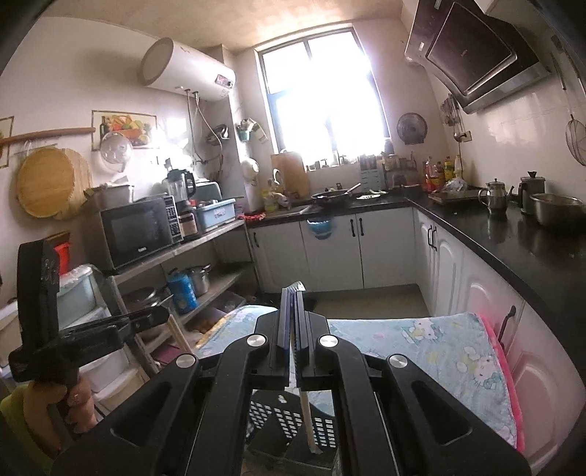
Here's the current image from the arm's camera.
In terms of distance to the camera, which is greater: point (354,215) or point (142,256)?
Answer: Point (354,215)
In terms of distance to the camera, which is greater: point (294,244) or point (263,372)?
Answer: Point (294,244)
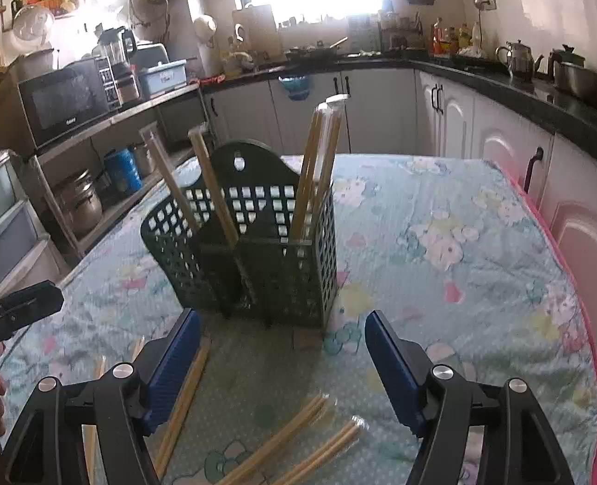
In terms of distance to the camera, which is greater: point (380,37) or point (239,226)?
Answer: Point (380,37)
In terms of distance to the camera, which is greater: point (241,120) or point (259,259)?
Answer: Point (241,120)
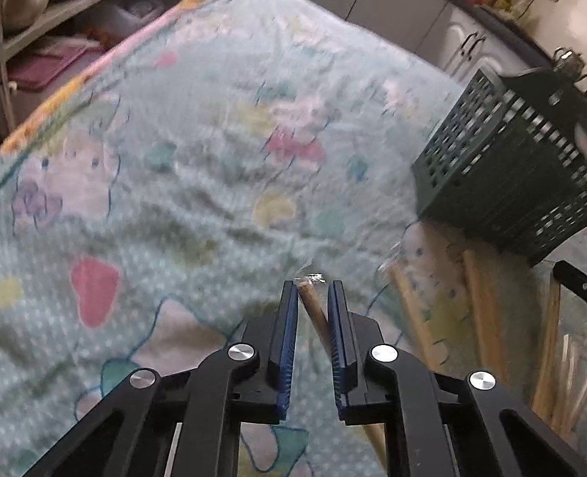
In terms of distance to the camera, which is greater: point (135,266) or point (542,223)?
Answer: Point (542,223)
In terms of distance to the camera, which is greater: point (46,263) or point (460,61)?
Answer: Point (460,61)
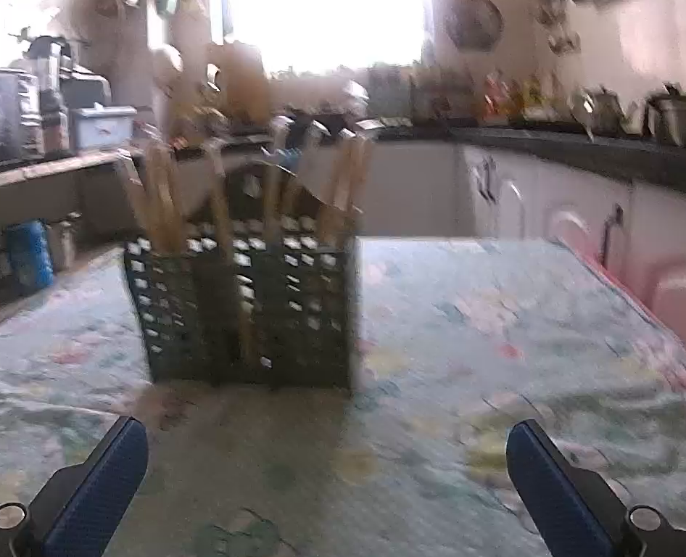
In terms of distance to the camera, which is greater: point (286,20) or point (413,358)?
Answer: Point (286,20)
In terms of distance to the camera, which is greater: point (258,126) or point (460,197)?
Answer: Point (258,126)
